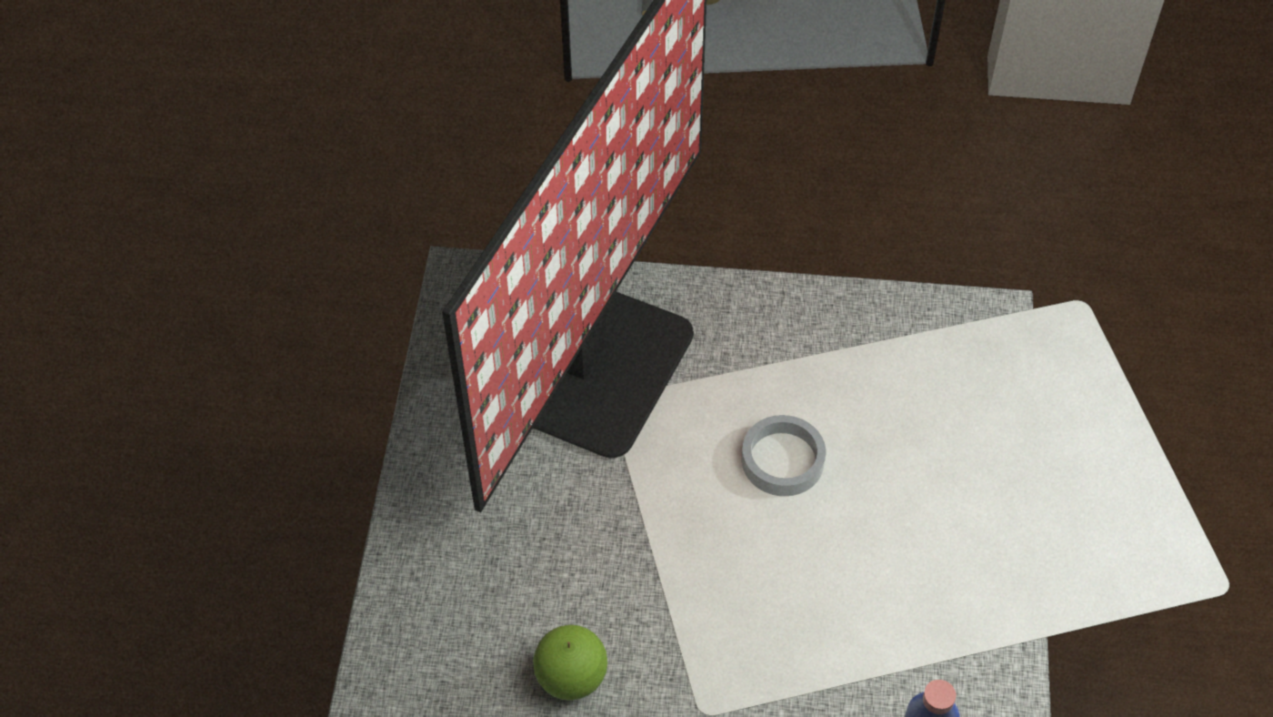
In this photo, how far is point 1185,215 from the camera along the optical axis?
325.7 cm

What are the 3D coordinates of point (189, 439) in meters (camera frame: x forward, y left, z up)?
(2.976, 0.778, -0.142)

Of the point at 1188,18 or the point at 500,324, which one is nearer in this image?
the point at 500,324

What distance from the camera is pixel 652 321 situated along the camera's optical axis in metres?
2.09

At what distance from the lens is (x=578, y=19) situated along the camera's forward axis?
3.57 meters

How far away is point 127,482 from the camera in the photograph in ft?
9.60

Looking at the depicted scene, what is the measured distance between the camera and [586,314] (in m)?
1.92

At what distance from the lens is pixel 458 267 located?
7.057ft

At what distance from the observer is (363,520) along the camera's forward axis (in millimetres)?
2880

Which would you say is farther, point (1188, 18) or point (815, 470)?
point (1188, 18)

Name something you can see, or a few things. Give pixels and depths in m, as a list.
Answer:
- monitor (582, 264): 1.840 m

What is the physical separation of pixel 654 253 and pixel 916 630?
1.47 metres

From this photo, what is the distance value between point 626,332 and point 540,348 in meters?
0.28

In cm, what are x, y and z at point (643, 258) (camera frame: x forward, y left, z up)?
(320.3, -1.3, 18.6)

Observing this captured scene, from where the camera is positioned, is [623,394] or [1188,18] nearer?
[623,394]

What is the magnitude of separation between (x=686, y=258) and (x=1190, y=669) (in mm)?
1148

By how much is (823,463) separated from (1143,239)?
59.55 inches

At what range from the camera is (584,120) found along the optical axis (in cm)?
168.3
